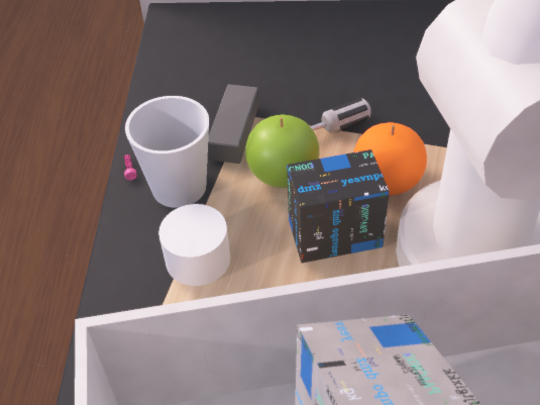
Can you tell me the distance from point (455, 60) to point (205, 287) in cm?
27.8

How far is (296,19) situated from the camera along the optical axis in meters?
0.882

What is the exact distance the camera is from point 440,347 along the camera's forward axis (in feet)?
1.883

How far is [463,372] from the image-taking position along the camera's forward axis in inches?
22.68

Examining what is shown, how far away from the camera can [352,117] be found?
0.742m

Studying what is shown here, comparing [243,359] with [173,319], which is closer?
[173,319]

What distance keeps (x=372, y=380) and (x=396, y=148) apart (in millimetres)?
305

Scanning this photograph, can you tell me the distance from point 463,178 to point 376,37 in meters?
0.354

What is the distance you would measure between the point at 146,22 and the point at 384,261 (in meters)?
0.426

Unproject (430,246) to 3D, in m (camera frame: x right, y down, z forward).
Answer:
(0.128, 0.035, 0.614)

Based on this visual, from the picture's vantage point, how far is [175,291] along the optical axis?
2.093ft

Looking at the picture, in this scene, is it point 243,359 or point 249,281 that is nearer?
point 243,359

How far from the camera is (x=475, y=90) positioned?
47.3 centimetres

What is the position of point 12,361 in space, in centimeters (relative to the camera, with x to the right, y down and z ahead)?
(-55.7, 34.3, 167.4)

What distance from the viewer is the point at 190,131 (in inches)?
27.45

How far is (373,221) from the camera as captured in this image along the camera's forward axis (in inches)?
24.74

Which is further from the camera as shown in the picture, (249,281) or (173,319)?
(249,281)
